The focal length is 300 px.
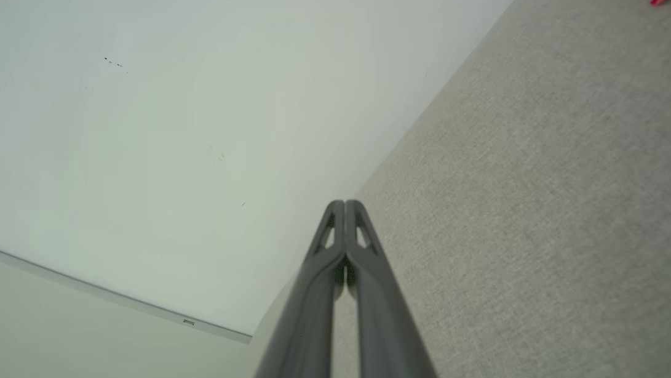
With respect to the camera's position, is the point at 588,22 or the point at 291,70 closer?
the point at 588,22

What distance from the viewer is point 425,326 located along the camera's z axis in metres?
0.226

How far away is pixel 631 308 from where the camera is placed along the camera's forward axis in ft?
0.416

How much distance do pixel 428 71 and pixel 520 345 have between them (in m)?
0.512

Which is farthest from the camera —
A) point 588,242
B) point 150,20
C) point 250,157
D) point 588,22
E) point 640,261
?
point 250,157

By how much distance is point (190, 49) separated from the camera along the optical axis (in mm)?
575

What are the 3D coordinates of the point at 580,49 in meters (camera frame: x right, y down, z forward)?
(0.179, -0.102, 0.211)

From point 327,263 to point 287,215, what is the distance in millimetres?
724

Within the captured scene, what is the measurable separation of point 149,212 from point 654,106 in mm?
958

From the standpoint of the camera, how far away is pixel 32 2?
54.7cm

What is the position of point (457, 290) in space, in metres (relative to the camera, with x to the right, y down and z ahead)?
(0.088, 0.073, 0.214)

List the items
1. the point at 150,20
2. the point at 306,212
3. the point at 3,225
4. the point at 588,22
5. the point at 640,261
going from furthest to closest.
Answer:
the point at 3,225, the point at 306,212, the point at 150,20, the point at 588,22, the point at 640,261

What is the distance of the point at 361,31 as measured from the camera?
1.753 feet

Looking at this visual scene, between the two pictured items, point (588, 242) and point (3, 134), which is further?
point (3, 134)

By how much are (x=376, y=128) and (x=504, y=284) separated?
0.491 m

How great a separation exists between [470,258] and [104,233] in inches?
40.12

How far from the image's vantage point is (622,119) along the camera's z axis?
16.3cm

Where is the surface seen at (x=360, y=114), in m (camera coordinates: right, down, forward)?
(0.051, -0.154, 0.621)

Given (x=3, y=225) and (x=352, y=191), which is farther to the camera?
(x=3, y=225)

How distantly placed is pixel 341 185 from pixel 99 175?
1.996 feet

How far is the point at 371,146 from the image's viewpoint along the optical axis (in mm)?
660

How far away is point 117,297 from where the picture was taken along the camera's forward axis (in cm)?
106.1

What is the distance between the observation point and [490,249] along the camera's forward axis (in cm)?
20.4
